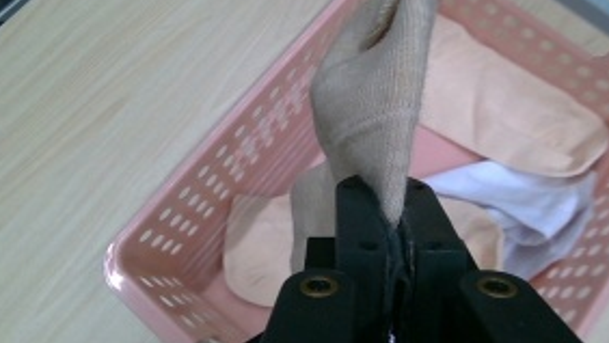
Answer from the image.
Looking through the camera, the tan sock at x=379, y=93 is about 10.1 centimetres away.
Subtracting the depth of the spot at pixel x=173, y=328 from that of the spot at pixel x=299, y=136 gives 10.9 centimetres.
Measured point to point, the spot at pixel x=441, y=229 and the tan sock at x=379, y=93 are 3.3 centimetres apart.
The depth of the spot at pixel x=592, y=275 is 23.7 centimetres.
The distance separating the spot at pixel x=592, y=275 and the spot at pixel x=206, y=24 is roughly 31.2 centimetres.
